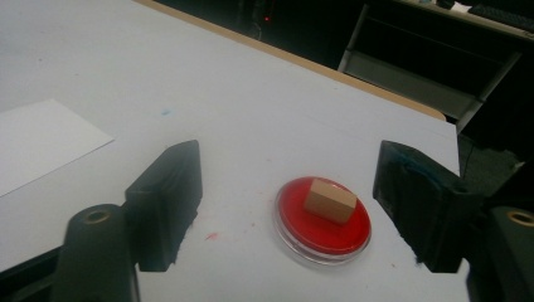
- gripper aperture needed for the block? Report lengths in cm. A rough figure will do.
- 3 centimeters
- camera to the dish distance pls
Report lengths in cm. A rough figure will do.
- 22 centimeters
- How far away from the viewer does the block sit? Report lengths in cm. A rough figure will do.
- 20 centimeters
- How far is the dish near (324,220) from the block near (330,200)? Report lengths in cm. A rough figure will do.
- 2 centimeters
